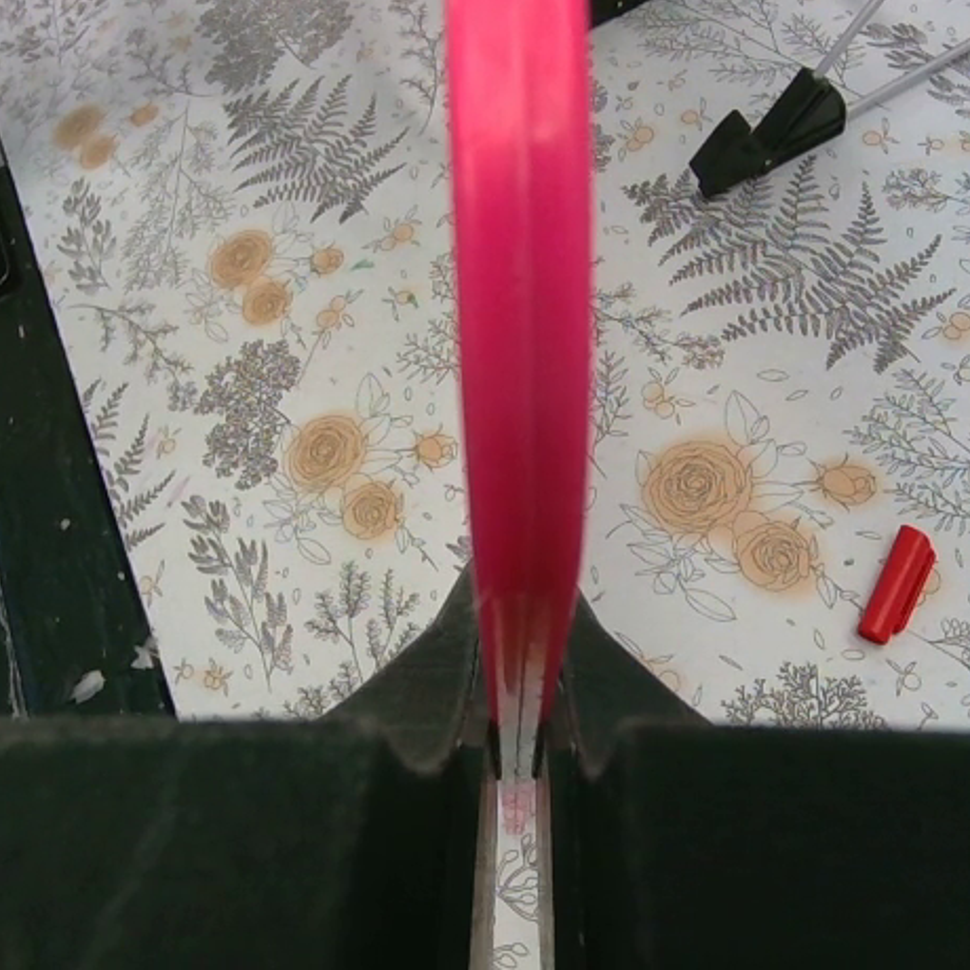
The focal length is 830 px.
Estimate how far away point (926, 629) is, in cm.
28.4
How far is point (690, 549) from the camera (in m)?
0.319
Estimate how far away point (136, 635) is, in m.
0.373
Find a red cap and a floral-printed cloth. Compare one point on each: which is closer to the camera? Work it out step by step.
Red cap: at (912, 559), depth ≈ 28.7 cm
Floral-printed cloth: at (935, 327), depth ≈ 32.9 cm
Comparison: 28.7 < 32.9
Closer to the camera: red cap
